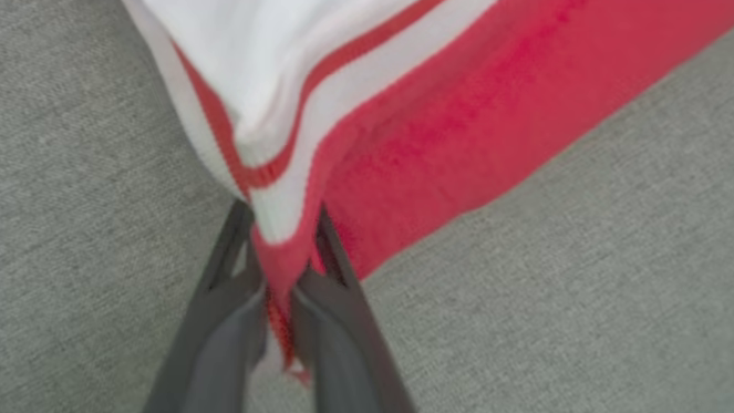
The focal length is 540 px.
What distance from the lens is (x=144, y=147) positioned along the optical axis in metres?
0.132

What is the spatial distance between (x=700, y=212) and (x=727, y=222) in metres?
0.011

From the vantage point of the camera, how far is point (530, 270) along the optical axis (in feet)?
0.550

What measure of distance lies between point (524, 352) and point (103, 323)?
0.387 feet

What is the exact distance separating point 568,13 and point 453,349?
0.330ft

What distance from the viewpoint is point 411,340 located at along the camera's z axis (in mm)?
158

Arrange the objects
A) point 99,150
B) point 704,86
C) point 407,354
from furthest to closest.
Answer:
point 704,86 → point 407,354 → point 99,150

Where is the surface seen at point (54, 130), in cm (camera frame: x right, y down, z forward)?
(-8.0, -2.0, 12.6)

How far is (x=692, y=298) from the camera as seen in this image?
18.7 centimetres

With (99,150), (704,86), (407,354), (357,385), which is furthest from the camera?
(704,86)

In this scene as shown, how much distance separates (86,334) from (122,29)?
0.081 m

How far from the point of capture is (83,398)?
0.131 metres

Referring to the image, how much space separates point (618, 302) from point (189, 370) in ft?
0.482

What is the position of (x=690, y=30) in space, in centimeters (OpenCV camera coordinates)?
(9.6, -5.4, 17.9)

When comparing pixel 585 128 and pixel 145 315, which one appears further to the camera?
pixel 585 128

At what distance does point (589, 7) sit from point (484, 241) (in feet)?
0.243

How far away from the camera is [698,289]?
7.37 inches

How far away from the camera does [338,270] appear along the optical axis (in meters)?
0.092

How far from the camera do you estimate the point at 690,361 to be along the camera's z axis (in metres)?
0.190

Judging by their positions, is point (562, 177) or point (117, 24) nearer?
point (117, 24)

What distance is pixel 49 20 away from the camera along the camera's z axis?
12.5cm

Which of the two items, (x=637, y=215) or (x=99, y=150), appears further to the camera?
(x=637, y=215)

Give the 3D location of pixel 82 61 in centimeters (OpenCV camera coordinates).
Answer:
(-7.3, -3.8, 12.7)
